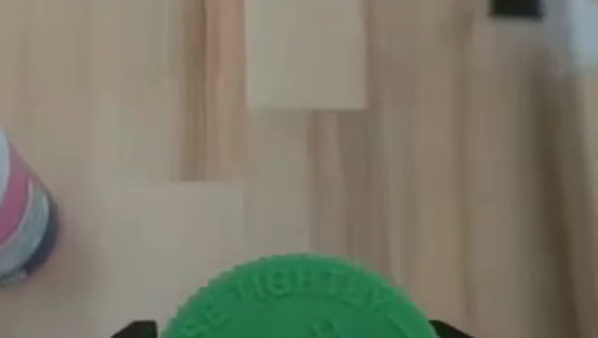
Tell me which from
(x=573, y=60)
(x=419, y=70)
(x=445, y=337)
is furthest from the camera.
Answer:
(x=419, y=70)

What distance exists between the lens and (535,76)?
238 mm

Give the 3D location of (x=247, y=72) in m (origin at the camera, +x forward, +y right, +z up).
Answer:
(0.223, -0.018, 0.033)

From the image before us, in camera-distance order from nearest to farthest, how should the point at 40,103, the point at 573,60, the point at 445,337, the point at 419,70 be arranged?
the point at 445,337, the point at 573,60, the point at 40,103, the point at 419,70

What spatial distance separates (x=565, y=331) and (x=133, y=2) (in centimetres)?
18.1

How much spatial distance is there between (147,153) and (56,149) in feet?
0.098

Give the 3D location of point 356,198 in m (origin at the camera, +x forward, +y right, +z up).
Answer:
(0.214, 0.018, -0.010)

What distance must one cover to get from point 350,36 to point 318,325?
16.3 cm

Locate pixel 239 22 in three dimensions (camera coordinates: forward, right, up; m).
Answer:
(0.229, -0.021, 0.050)

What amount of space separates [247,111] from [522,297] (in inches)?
4.24

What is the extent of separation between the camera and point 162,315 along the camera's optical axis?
19.3 cm

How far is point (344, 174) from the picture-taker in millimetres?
216

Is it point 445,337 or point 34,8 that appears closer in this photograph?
point 445,337

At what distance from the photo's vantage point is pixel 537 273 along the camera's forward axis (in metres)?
0.214

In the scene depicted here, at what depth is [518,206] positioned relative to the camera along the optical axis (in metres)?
0.220

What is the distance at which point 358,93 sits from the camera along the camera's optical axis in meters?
0.226

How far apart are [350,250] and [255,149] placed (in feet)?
0.149

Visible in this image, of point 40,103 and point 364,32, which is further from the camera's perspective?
point 364,32

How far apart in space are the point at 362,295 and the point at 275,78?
0.146 metres

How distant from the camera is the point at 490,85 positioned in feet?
0.767

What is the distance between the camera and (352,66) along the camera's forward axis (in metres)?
0.229

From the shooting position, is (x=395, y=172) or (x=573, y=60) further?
(x=395, y=172)

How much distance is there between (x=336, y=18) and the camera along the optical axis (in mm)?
235
